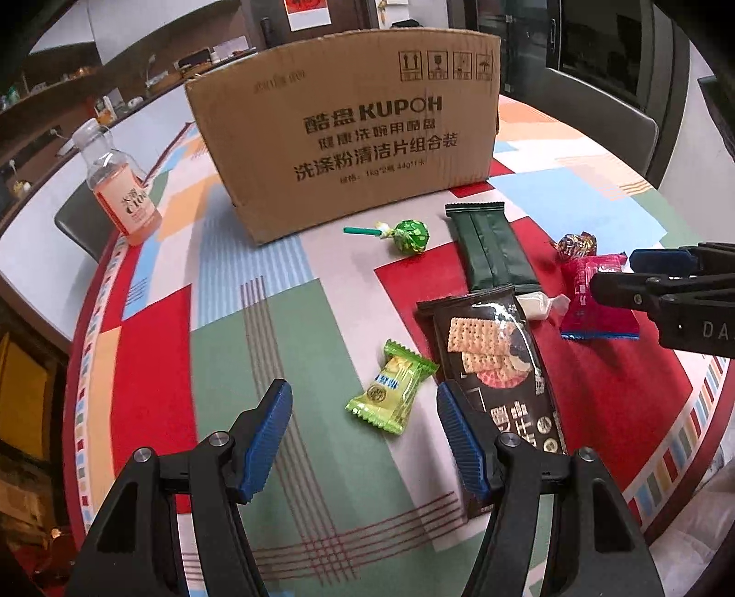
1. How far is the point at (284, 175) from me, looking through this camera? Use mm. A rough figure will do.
179 millimeters
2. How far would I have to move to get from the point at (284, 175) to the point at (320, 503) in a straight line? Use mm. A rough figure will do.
206 millimeters
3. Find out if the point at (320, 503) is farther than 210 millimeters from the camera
No
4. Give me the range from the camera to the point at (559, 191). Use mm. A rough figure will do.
232 millimeters
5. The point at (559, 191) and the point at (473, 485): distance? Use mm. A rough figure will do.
304 millimeters
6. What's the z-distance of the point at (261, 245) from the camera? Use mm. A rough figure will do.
229 millimeters
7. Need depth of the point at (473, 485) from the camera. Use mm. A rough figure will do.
68 millimeters
